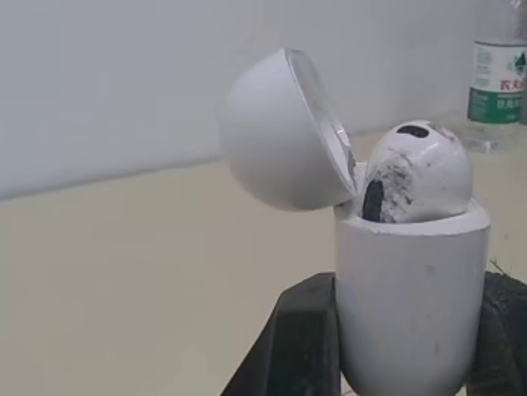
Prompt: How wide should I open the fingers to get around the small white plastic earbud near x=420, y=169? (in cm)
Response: 1.4 centimeters.

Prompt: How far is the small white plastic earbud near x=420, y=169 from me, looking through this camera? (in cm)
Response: 7.4 centimeters.

